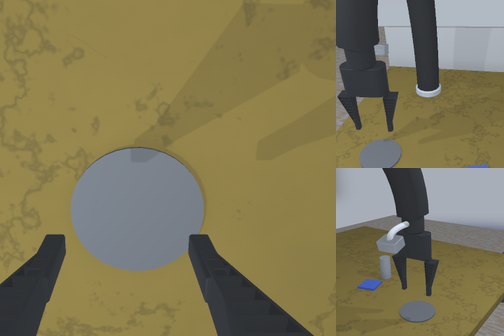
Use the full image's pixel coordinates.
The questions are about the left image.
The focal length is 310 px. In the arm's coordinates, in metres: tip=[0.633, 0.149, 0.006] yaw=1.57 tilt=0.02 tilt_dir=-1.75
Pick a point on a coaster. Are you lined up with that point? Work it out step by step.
Coaster: at (137, 208)
Going straight down, the gripper lands at: (128, 197)
Offset right in the picture ≈ 0.006 m
Offset up in the picture ≈ -0.009 m
Picture right, in the arm's axes = (cos(yaw), sin(yaw)) = (cos(1.57), sin(1.57)) = (0.001, 1.000)
Picture up, in the arm's axes = (-sin(yaw), cos(yaw)) = (-1.000, 0.001)
Move = offset right × picture right + offset up × picture up = 0.006 × (0.001, 1.000) + (-0.009) × (-1.000, 0.001) = (0.009, 0.006) m
Target = tip + move = (0.633, 0.149) + (0.009, 0.006) = (0.642, 0.155) m
Distance to move = √(0.009² + 0.006²) = 0.011 m
Lined up (within 0.02 m)? 0.011 < 0.02, so yes
